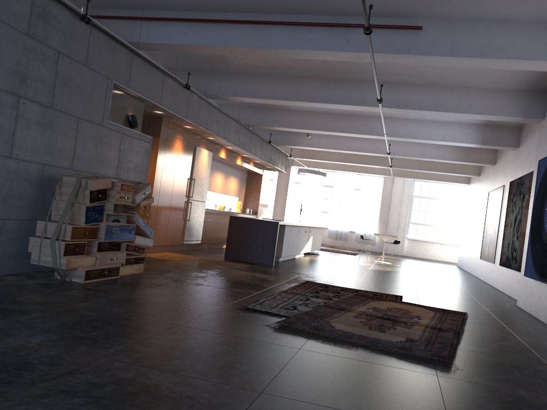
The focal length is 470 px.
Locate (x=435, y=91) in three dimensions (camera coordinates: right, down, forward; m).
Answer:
(2.72, -2.39, 9.10)

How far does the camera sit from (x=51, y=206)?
5574mm

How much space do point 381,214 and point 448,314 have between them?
16.9 meters

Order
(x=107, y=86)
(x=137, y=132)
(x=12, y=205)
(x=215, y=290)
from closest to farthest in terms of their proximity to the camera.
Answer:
(x=12, y=205), (x=215, y=290), (x=107, y=86), (x=137, y=132)

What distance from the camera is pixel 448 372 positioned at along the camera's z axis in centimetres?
379

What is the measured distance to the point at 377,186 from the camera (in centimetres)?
2339

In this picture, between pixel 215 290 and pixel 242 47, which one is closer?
pixel 215 290

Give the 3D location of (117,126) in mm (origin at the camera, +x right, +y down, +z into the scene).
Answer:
(-2657, -1342, 7122)

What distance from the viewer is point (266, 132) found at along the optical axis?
15905 millimetres

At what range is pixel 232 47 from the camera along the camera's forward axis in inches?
276

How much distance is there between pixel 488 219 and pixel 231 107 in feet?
27.1

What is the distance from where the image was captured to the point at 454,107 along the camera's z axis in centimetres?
901

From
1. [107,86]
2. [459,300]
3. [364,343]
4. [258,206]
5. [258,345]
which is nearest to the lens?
[258,345]

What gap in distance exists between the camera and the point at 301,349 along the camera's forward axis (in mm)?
3896

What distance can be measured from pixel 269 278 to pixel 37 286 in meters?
3.87

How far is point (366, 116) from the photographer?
40.2 ft

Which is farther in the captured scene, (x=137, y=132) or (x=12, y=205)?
(x=137, y=132)

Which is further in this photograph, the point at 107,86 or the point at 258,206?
the point at 258,206

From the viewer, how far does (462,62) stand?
6405mm

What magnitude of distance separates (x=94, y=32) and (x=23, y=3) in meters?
1.22

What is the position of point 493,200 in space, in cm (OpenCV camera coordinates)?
(584, -42, 1384)

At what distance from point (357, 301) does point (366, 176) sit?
1740 centimetres

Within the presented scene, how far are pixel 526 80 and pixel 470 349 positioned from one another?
5546mm
